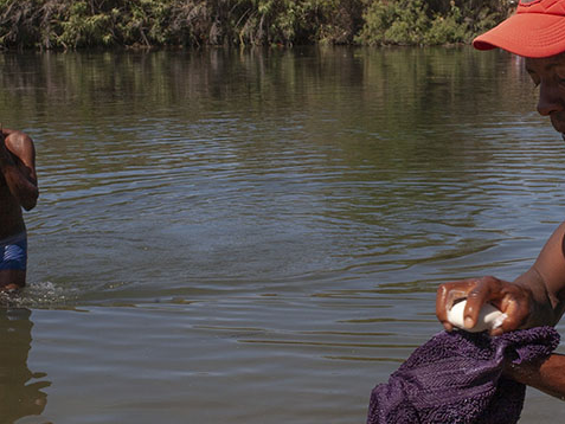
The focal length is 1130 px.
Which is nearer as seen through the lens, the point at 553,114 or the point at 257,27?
the point at 553,114

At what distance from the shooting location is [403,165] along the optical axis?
13.9 meters

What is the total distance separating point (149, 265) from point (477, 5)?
3652 centimetres

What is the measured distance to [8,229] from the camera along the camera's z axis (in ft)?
27.0

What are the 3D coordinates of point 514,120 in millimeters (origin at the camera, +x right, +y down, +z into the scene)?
(3761, -1489, 18160)

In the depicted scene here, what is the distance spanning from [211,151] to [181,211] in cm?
410

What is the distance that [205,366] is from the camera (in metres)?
6.31

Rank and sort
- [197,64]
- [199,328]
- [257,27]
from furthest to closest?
[257,27] → [197,64] → [199,328]

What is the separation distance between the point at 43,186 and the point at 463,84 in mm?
13952

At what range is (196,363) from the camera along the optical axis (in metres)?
6.39

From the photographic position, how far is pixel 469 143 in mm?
15607

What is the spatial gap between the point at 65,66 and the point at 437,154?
2055cm

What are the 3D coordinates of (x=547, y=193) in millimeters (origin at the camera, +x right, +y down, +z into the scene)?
(2787, -195, 11735)

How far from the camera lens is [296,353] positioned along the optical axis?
649cm

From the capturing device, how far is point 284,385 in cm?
591

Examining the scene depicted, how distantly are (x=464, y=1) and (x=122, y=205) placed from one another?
3395 cm

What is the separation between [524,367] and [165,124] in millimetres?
16875

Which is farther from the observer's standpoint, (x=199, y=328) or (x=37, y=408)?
(x=199, y=328)

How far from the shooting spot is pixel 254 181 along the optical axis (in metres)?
13.1

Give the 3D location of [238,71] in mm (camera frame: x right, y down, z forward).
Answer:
(-1167, -3768, 30589)

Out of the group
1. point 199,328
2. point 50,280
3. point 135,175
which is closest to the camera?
point 199,328

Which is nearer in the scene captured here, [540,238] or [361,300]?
[361,300]

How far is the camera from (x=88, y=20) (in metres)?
41.4
